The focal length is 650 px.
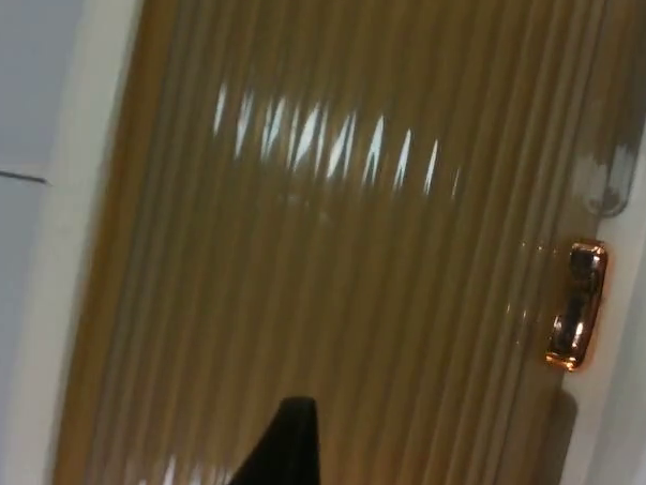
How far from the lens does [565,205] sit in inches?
8.76

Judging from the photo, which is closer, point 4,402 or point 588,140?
point 588,140

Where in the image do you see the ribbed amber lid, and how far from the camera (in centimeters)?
(341,256), 22.5 centimeters

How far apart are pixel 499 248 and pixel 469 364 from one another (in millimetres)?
41

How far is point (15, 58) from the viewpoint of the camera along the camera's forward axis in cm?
44.2

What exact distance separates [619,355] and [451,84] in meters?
0.11

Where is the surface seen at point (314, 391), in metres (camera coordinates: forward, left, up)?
(0.230, 0.003, -0.052)

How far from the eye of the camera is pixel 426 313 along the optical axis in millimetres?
224

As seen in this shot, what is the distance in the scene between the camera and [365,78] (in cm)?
22.2

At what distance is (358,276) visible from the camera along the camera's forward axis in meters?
0.23

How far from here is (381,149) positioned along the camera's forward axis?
0.729ft

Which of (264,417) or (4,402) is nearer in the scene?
(264,417)

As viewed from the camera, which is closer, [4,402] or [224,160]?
[224,160]

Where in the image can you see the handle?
(576,304)

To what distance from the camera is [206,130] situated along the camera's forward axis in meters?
0.23

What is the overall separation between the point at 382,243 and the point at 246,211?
0.157 ft

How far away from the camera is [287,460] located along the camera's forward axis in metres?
0.09

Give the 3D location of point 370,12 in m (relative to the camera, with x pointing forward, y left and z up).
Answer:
(0.222, -0.016, 0.077)

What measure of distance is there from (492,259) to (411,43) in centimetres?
7.7
